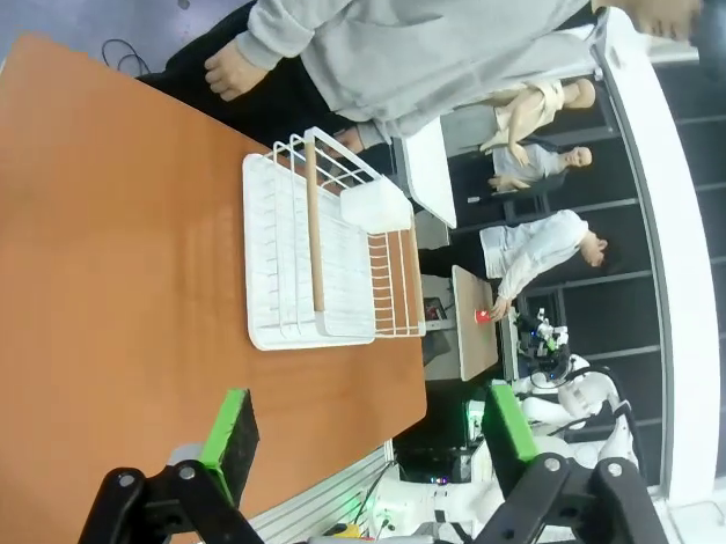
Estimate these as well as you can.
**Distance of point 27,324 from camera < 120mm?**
No

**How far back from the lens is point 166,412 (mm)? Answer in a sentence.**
Its depth is about 439mm.

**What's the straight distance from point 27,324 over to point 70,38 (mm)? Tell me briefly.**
Roughly 1318mm in a straight line.

